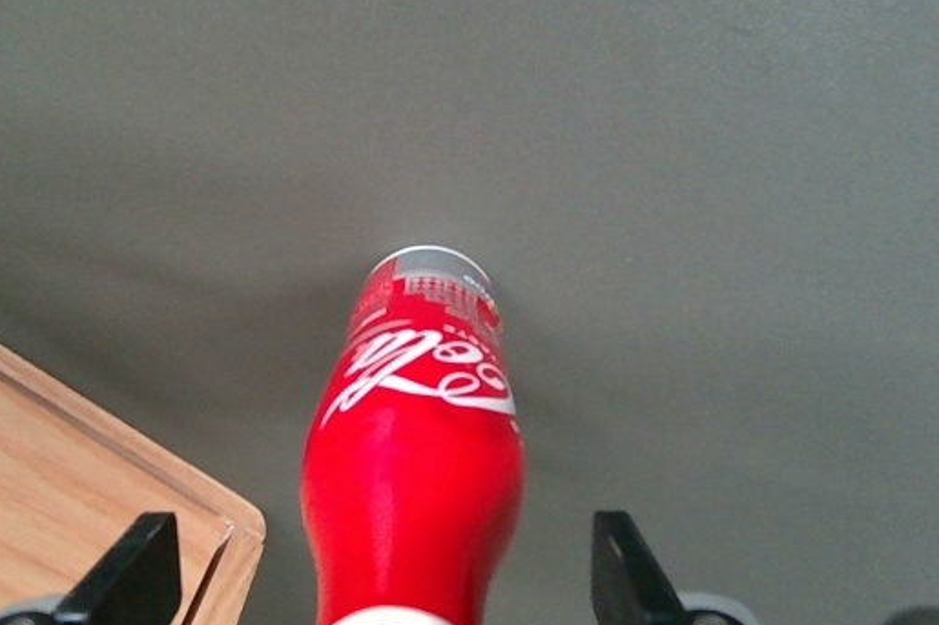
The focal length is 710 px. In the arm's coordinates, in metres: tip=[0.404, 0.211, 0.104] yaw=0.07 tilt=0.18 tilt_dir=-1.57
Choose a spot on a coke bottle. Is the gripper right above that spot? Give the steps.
Coke bottle: at (418, 472)
Where the gripper would land: (401, 326)
Gap right in the image ≈ 0.009 m
Gap up in the image ≈ 0.020 m (measured in the arm's xy plane; from this camera angle, the point appears below the landing spot)
Image right, in the arm's axes = (cos(yaw), sin(yaw)) = (cos(0.07), sin(0.07)) = (0.998, 0.070)
Image up, in the arm's axes = (-sin(yaw), cos(yaw)) = (-0.070, 0.998)
Move = gap right × image right + gap up × image up = 0.009 × (0.998, 0.070) + 0.020 × (-0.070, 0.998) = (0.008, 0.021) m
Target = tip + move = (0.404, 0.211) + (0.008, 0.021) = (0.412, 0.232) m
Length of the move = √(0.008² + 0.021²) = 0.022 m
Lined up (within 0.02 m)? 0.022 ≥ 0.02, so no
